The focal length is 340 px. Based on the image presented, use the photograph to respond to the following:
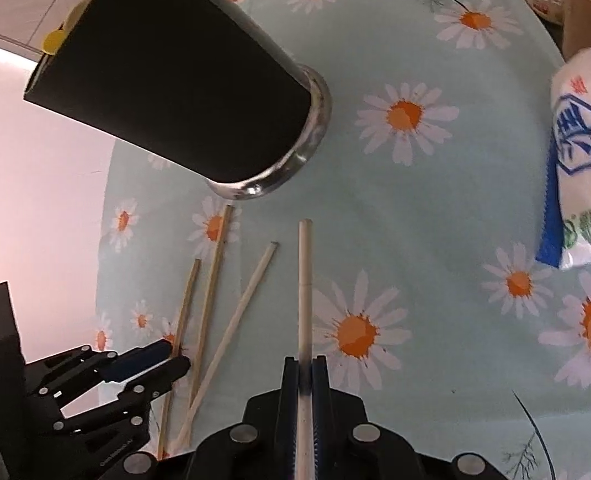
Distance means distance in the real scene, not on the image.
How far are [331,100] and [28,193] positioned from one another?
4.777 feet

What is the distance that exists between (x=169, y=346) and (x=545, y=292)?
0.836 ft

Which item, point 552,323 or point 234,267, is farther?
point 234,267

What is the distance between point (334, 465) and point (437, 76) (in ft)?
0.692

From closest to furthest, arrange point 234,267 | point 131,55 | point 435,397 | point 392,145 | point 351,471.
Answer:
point 351,471 → point 131,55 → point 435,397 → point 392,145 → point 234,267

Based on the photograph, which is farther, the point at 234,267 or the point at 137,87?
the point at 234,267

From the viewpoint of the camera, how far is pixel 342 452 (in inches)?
2.77

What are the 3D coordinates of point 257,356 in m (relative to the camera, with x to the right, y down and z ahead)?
(-0.025, 0.074, 0.206)

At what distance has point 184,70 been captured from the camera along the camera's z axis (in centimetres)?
13.9

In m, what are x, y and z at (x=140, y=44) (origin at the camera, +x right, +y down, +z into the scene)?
(-0.066, -0.086, 0.117)

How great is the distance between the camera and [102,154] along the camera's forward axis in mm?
1450

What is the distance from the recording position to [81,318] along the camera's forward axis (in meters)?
1.262

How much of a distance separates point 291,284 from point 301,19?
0.235 m

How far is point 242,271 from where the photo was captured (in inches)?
8.95

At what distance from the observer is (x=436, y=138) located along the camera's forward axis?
176mm

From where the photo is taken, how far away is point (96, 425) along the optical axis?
155 mm

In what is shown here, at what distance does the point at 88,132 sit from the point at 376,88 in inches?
64.87

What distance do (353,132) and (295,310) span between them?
0.383 ft

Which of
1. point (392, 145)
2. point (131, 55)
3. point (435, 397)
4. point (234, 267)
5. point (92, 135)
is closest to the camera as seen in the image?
point (131, 55)

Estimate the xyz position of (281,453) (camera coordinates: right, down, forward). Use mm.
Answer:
(-4, 50, 69)

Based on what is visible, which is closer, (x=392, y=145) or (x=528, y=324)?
(x=528, y=324)

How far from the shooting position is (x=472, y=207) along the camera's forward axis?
0.517 feet

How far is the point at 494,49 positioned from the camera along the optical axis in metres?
0.164
